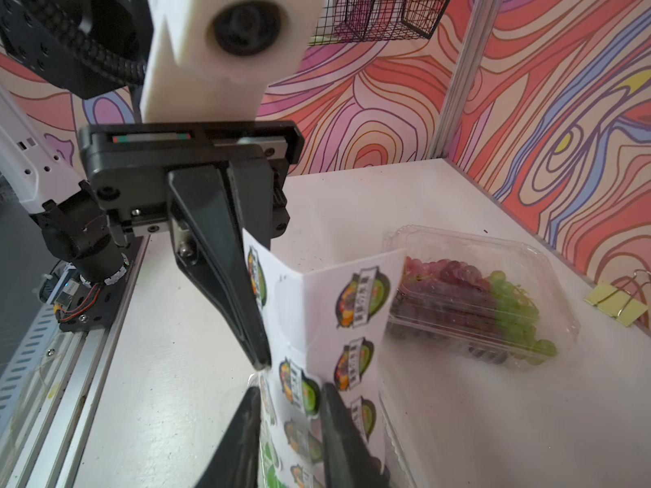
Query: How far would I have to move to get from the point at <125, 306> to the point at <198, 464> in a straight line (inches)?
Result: Roughly 9.6 inches in a straight line.
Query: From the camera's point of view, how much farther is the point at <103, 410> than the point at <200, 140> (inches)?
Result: My estimate is 6.7 inches.
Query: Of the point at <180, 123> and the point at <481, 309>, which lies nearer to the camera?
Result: The point at <180, 123> is closest.
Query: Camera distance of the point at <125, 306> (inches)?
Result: 15.0 inches from the camera.
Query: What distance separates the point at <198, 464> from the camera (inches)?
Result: Depth: 10.4 inches.
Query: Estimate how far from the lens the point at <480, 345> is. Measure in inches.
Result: About 14.3 inches.
